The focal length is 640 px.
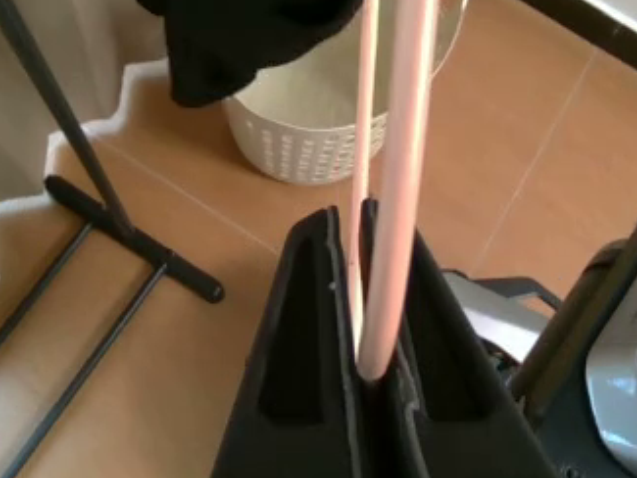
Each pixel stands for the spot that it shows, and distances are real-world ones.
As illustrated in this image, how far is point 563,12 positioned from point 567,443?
1.455 meters

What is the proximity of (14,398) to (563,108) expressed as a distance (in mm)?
1303

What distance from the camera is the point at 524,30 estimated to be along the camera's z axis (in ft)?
5.030

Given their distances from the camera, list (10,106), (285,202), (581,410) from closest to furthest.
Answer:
(581,410)
(10,106)
(285,202)

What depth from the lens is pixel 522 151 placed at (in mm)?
1428

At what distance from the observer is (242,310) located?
1240 mm

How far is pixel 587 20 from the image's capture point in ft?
4.965

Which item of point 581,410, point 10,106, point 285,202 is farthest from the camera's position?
point 285,202

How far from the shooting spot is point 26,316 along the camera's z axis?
119.0 cm

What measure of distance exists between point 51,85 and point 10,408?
714 millimetres

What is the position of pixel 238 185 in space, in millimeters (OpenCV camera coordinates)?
(-165, -113, 1320)

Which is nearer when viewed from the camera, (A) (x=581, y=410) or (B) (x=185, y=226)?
(A) (x=581, y=410)

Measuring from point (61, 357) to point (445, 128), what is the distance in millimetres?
926

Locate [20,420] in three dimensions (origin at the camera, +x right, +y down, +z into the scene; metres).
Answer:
(-0.538, 0.327, 1.131)

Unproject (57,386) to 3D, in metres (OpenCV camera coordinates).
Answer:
(-0.480, 0.272, 1.158)

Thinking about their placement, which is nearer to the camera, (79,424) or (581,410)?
(581,410)

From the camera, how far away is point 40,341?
46.44 inches

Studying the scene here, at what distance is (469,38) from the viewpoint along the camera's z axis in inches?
59.25

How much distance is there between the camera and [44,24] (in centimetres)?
95.4

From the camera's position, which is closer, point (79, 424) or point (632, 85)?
point (79, 424)

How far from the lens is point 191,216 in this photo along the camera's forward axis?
4.242 feet

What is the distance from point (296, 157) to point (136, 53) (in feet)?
1.313

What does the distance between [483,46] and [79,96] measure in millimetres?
907
